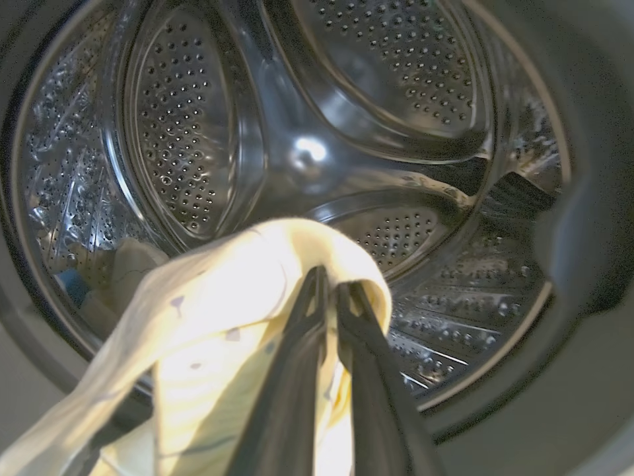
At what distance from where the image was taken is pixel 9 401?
16.0cm

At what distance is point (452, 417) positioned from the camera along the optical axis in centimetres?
20.4

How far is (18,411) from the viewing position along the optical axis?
0.534ft

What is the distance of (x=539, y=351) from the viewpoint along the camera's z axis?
16.8cm

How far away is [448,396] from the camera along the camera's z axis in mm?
214

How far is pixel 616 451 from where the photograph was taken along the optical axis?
12.1 cm

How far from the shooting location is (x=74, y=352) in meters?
0.22

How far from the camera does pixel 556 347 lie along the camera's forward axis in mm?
159

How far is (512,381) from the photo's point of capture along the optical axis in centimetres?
17.9
